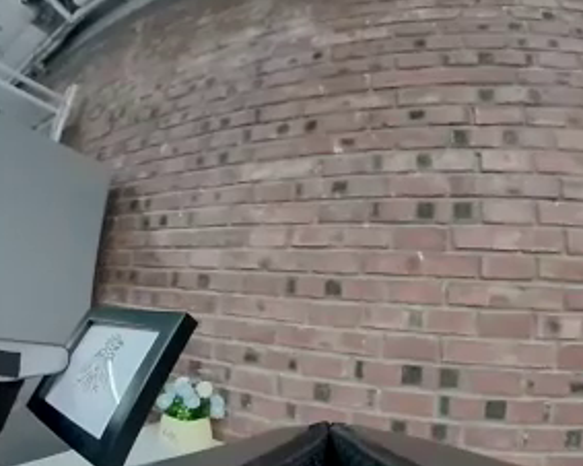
**Question:** which one is more distant the point at (x=532, y=279) or the point at (x=509, y=79)
Tell me briefly.
**Answer:** Probably the point at (x=509, y=79).

**Question:** Which one is closer to the lens, the point at (x=62, y=427) or the point at (x=122, y=116), in this image? Tell me briefly.
**Answer:** Should be the point at (x=62, y=427).

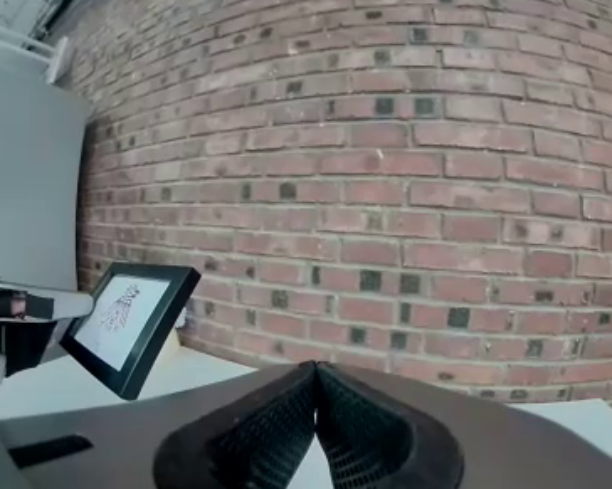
**Question:** which one is more distant the point at (x=365, y=476) or the point at (x=209, y=111)
Tell me briefly.
**Answer:** Probably the point at (x=209, y=111).

**Question:** Which one is closer to the lens, the point at (x=142, y=241) or the point at (x=258, y=437), in this image? Tell me briefly.
**Answer:** Should be the point at (x=258, y=437).

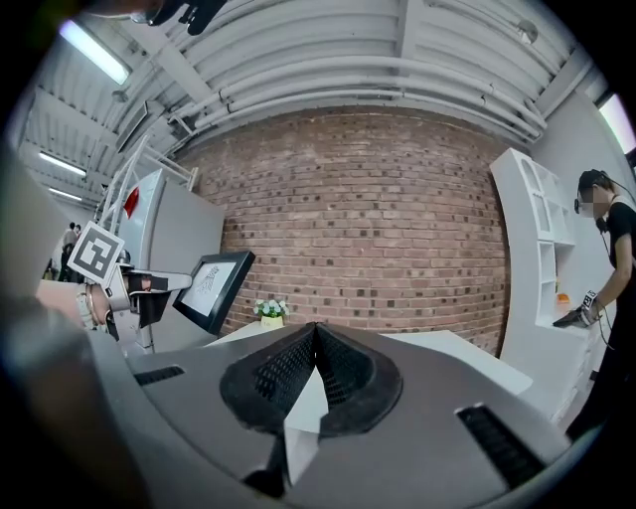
**Question:** which one is more distant the point at (x=427, y=291) or the point at (x=236, y=146)
Tell me briefly.
**Answer:** Probably the point at (x=236, y=146).

**Question:** Which one is closer to the lens, the point at (x=343, y=264) or the point at (x=306, y=361), in this image? Tell me briefly.
**Answer:** Should be the point at (x=306, y=361).

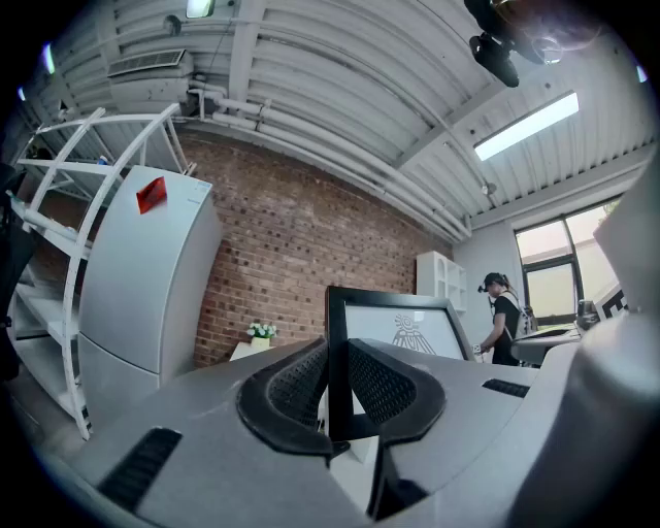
**Question:** which one is more distant the point at (x=219, y=165) or the point at (x=308, y=348)
Tell me briefly.
**Answer:** Probably the point at (x=219, y=165).

**Question:** Which one is closer to the lens, the point at (x=381, y=194) or the point at (x=309, y=127), in this image? Tell me briefly.
**Answer:** Should be the point at (x=309, y=127).

